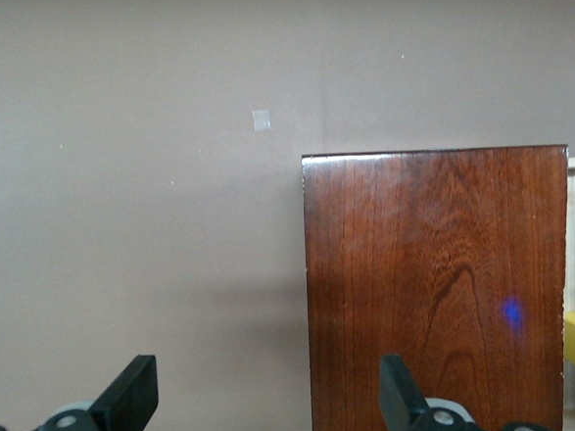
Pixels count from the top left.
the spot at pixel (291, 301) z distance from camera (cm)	59
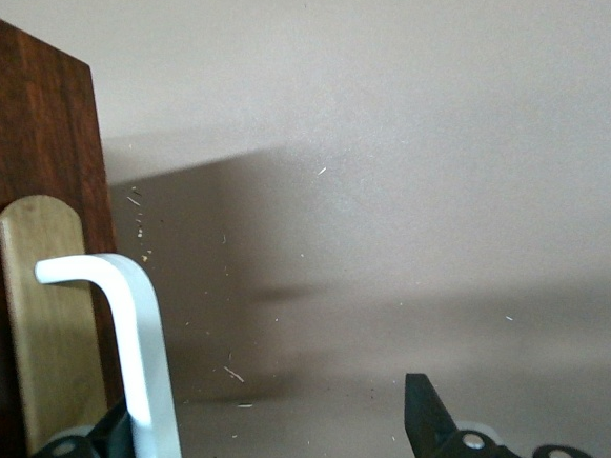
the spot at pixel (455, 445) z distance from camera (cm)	10
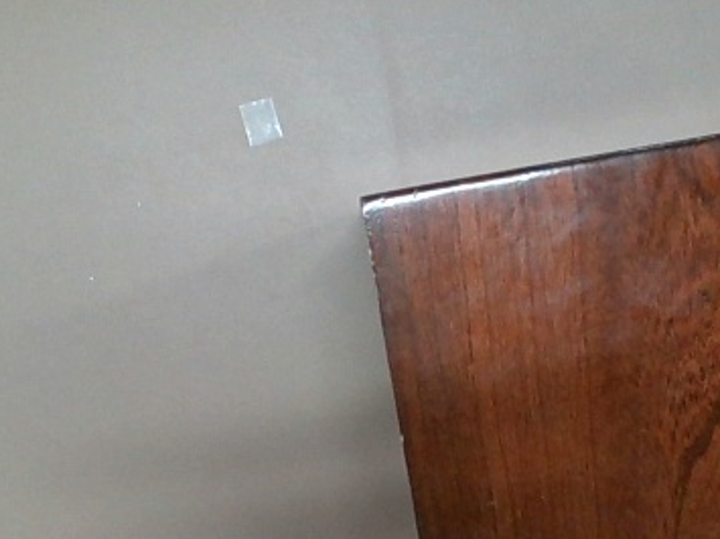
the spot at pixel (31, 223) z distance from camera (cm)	57
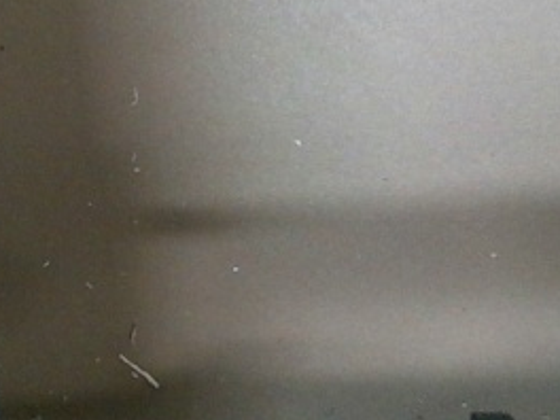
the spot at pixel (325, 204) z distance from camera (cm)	26
